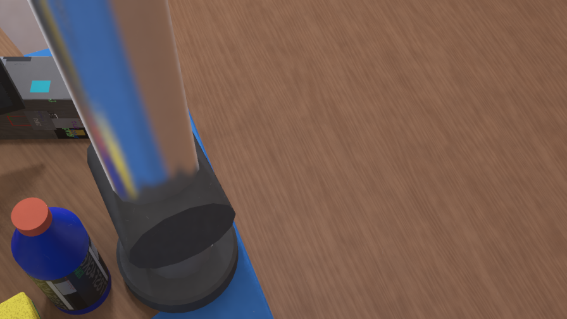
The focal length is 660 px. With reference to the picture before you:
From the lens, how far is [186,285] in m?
0.67

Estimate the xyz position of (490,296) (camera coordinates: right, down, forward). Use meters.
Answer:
(0.483, 0.319, 1.534)

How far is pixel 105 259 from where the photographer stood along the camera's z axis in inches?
28.32

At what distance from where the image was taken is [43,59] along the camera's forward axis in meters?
0.75

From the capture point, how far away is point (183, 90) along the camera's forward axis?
0.45 metres

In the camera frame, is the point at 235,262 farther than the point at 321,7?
No

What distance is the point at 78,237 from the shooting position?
591 millimetres

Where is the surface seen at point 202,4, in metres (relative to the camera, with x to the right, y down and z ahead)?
(-0.242, -0.463, 1.959)

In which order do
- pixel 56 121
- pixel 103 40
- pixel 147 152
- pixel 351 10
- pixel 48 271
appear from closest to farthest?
pixel 103 40
pixel 147 152
pixel 48 271
pixel 56 121
pixel 351 10

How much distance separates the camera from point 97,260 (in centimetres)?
64.4

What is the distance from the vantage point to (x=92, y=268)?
2.079ft

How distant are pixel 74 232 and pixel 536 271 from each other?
1.27 metres

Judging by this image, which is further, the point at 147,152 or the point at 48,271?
the point at 48,271

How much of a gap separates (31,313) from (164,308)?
131 mm

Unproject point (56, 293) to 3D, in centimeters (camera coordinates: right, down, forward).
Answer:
(-21.7, 12.9, 62.9)

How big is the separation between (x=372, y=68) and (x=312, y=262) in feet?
2.01

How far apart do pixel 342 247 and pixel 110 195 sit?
1.09 m

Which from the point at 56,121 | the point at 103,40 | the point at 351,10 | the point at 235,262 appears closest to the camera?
the point at 103,40

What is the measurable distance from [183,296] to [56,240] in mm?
152

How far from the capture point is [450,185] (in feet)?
5.50

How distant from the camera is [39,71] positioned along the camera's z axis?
740 millimetres

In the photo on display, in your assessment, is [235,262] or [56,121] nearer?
[235,262]

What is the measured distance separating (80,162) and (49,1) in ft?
1.56
